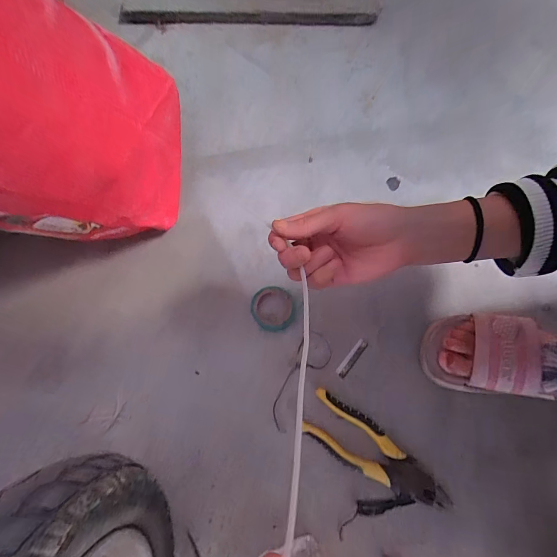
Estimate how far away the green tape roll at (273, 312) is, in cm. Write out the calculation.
Edge pixels: (273, 285), (273, 332)
True size across the view: about 6.4 cm
Size in the image = 332 - 285 = 47 px
Focal length: about 320 px
Distance = focal length * true size / size in the image = 320 * 6.4 / 47 = 43.6 cm
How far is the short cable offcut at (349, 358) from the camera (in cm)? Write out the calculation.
Edge pixels: (366, 340), (338, 376)
True size across the view: about 6.1 cm
Size in the image = sqrt((366 - 338)^2 + (376 - 340)^2) = 46 px
Distance = focal length * true size / size in the image = 320 * 6.1 / 46 = 42.4 cm
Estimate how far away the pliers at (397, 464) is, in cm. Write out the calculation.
Edge pixels: (319, 399), (450, 500)
True size across the view: about 19.8 cm
Size in the image = sqrt((450 - 319)^2 + (500 - 399)^2) = 165 px
Distance = focal length * true size / size in the image = 320 * 19.8 / 165 = 38.4 cm
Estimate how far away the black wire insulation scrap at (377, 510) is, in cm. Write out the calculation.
Edge pixels: (338, 536), (413, 498)
True size across the view: about 9.8 cm
Size in the image = sqrt((413 - 338)^2 + (536 - 498)^2) = 84 px
Distance = focal length * true size / size in the image = 320 * 9.8 / 84 = 37.3 cm
